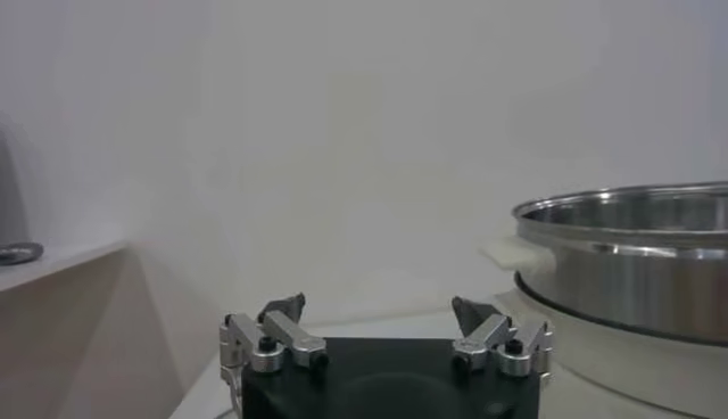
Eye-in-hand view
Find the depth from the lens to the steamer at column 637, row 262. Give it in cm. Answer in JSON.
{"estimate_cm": 25.7}
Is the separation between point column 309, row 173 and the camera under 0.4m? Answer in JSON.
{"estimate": false}
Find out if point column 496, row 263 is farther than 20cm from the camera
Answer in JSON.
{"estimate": true}
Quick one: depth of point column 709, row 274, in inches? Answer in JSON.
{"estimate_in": 9.0}
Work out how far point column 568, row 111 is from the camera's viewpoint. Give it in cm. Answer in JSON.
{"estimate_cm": 65.0}
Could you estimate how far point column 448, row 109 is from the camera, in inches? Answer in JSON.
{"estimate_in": 25.5}
